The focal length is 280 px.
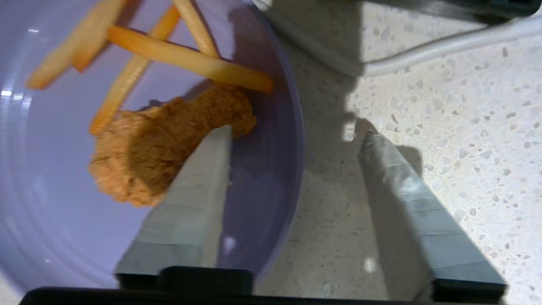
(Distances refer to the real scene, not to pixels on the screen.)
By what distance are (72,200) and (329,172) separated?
14.9cm

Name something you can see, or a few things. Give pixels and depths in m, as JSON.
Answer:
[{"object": "tabletop", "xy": [470, 125], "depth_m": 0.140}, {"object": "chicken", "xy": [162, 143], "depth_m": 0.129}, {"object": "plate", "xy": [268, 125], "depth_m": 0.146}]

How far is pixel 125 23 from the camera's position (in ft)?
0.520

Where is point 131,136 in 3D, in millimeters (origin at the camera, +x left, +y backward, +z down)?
(65, -131, -8)

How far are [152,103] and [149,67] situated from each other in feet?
0.066

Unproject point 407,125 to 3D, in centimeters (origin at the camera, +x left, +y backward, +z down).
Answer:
(-6.8, -14.4, -1.3)

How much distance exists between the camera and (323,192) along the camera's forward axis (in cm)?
15.1

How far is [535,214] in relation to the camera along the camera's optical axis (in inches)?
5.45

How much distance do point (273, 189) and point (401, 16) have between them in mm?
109

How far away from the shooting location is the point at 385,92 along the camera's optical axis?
0.144 metres

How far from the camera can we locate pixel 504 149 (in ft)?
0.454

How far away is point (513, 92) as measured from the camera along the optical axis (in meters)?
0.136

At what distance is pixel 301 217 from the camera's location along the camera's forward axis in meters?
0.153

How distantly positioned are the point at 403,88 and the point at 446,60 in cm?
2.4

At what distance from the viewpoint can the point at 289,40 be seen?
148 mm
